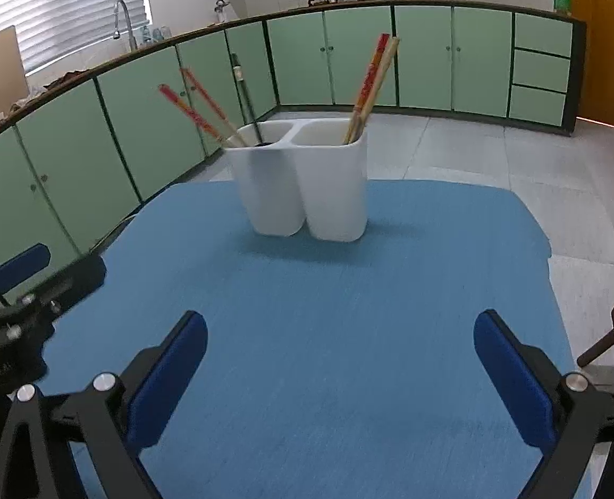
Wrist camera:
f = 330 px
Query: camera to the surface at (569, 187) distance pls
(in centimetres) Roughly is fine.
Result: Roughly 114cm.
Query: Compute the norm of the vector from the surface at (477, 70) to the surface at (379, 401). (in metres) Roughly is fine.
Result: Estimated: 1.99m.
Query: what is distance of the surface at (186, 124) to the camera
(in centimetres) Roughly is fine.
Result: Roughly 160cm.
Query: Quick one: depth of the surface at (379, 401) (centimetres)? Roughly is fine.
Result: The camera is 23cm from the surface at (379, 401).
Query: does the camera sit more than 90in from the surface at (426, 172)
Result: No.
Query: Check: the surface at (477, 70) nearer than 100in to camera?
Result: Yes.
